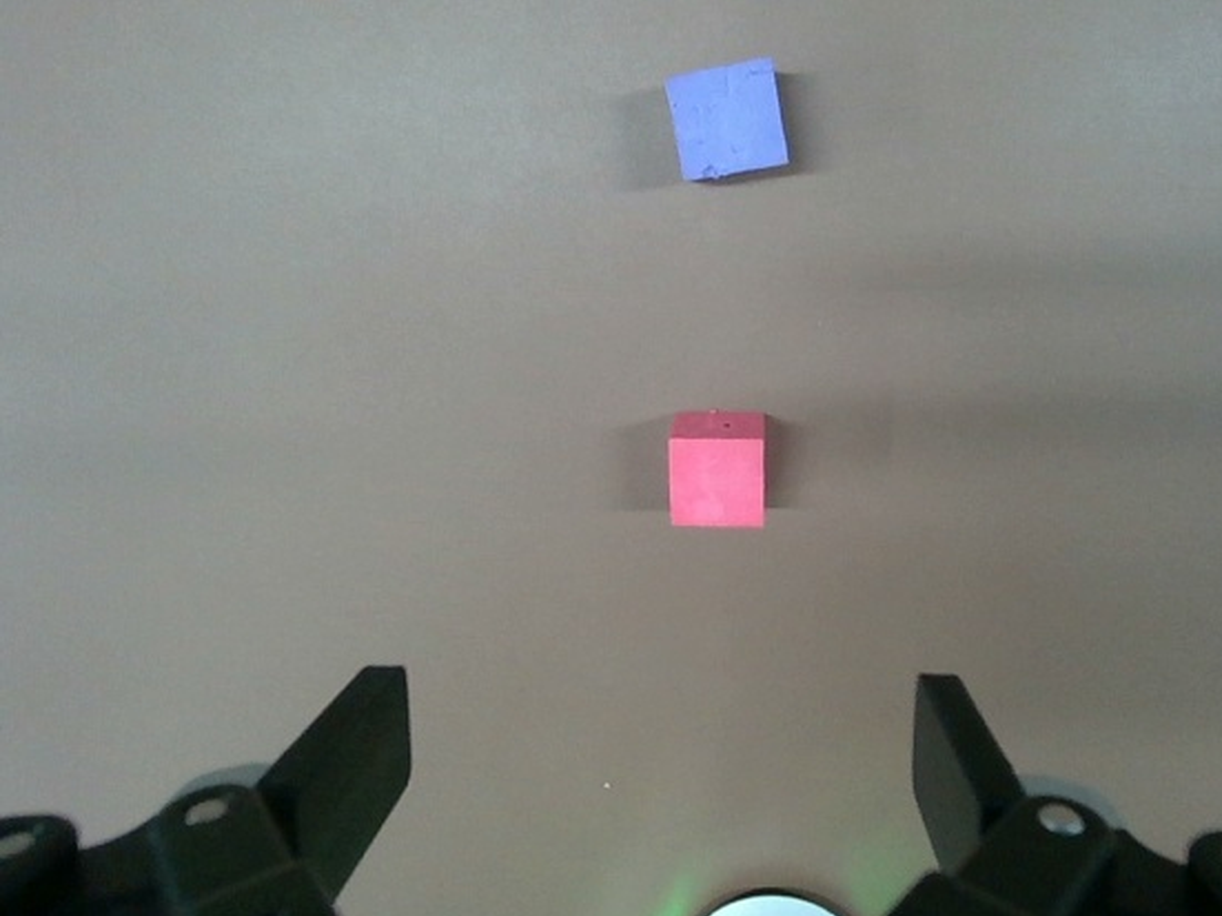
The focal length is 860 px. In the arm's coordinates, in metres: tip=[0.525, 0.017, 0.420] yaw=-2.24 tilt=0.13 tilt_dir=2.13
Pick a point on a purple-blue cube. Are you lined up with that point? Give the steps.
Purple-blue cube: at (728, 118)
Spot straight below the gripper: (728, 358)
Gap right in the picture ~ 0.004 m
Gap up in the picture ~ 0.148 m
Picture right, in the arm's axes = (cos(yaw), sin(yaw)) = (cos(-2.24), sin(-2.24)) = (-0.620, -0.784)
Picture up, in the arm's axes = (-sin(yaw), cos(yaw)) = (0.784, -0.620)
Move = gap right * picture right + gap up * picture up = 0.004 * (-0.620, -0.784) + 0.148 * (0.784, -0.620) = (0.114, -0.095) m
Goal = tip + move = (0.525, 0.017) + (0.114, -0.095) = (0.639, -0.078) m
Length of the move = sqrt(0.114**2 + (-0.095)**2) = 0.148 m
Lined up (within 0.02 m)? 0.148 >= 0.02, so no
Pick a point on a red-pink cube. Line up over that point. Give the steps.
Red-pink cube: at (719, 466)
Spot straight below the gripper: (728, 358)
Gap right in the picture ~ -0.005 m
Gap up in the picture ~ -0.059 m
Picture right, in the arm's axes = (cos(yaw), sin(yaw)) = (cos(-2.24), sin(-2.24)) = (-0.620, -0.784)
Picture up, in the arm's axes = (-sin(yaw), cos(yaw)) = (0.784, -0.620)
Move = gap right * picture right + gap up * picture up = -0.005 * (-0.620, -0.784) + (-0.059) * (0.784, -0.620) = (-0.043, 0.040) m
Goal = tip + move = (0.525, 0.017) + (-0.043, 0.040) = (0.482, 0.057) m
Length of the move = sqrt((-0.043)**2 + 0.040**2) = 0.059 m
Lined up before the move (within 0.02 m)? 0.059 >= 0.02, so no
